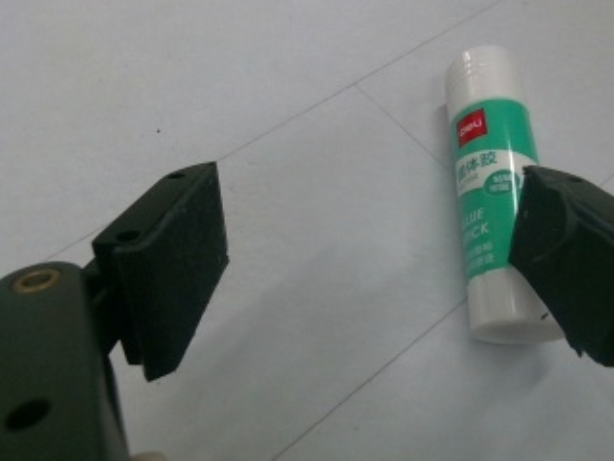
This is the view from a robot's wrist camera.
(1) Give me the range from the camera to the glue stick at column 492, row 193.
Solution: 4.4 inches
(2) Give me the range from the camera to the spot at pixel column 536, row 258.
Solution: 3.4 inches
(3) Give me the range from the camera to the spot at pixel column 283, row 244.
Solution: 5.5 inches
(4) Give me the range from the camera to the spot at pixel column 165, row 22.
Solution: 7.9 inches
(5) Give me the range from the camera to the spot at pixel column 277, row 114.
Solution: 6.5 inches
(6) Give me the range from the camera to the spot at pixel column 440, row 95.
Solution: 6.4 inches
